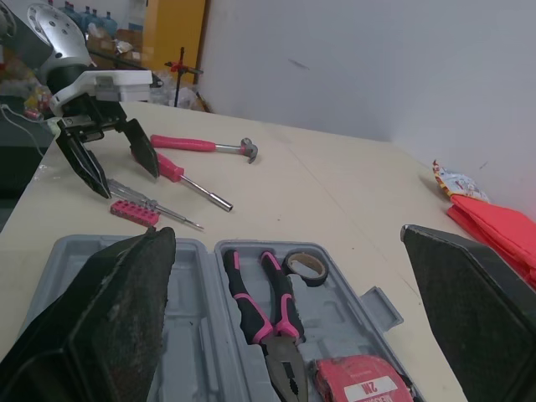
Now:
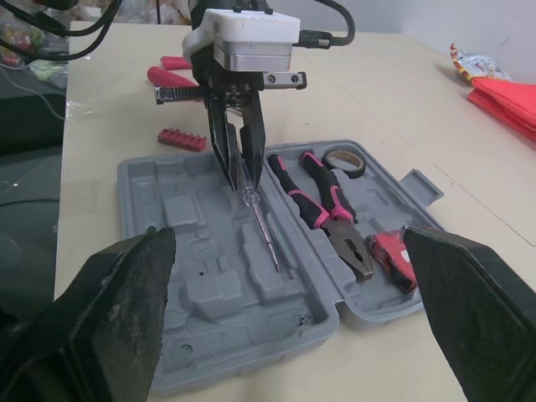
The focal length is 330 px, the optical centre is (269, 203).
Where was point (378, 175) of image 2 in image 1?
[339, 287]
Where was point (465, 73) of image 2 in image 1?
[445, 188]
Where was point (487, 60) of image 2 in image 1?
[467, 180]
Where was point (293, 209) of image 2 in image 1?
[234, 317]
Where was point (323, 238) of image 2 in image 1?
[259, 357]
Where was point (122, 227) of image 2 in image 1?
[33, 313]
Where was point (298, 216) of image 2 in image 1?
[237, 326]
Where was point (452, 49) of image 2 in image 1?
[434, 165]
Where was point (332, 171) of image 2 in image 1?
[289, 276]
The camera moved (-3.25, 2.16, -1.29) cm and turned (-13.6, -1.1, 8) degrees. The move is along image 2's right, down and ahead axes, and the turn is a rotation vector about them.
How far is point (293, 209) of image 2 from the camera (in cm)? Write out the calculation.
In image 1: (234, 317)
Lens distortion: small
Corrected for the turn = (234, 317) rotated by (13.6, 1.1, -8) degrees = (252, 238)
Shift in x = 252 - 293 = -41 px
Pixels from centre = 252 - 269 = -17 px
Depth = (focal length · move right - pixels from centre · move ahead) / shift = (330 · (-3.25) - (-17) · (-1.29)) / (-41) = (-1072.5 - 21.93) / (-41) = -1094.43 / (-41) = 26.7 cm
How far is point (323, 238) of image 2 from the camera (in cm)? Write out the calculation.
In image 1: (259, 357)
Lens distortion: small
Corrected for the turn = (259, 357) rotated by (13.6, 1.1, -8) degrees = (281, 269)
Shift in x = 281 - 323 = -42 px
Pixels from centre = 281 - 269 = 12 px
Depth = (focal length · move right - pixels from centre · move ahead) / shift = (330 · (-3.25) - 12 · (-1.29)) / (-42) = (-1072.5 - (-15.48)) / (-42) = -1057.02 / (-42) = 25.2 cm
